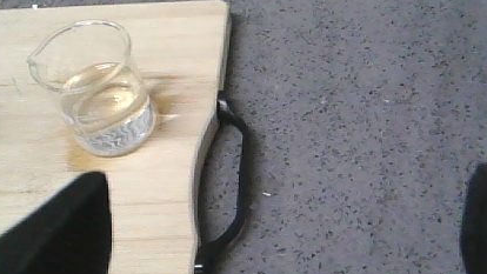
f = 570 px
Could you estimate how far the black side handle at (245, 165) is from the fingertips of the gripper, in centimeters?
Estimated at 20 cm.

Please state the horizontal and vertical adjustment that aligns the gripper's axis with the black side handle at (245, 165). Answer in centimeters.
The gripper should go 3 cm left and 10 cm down.

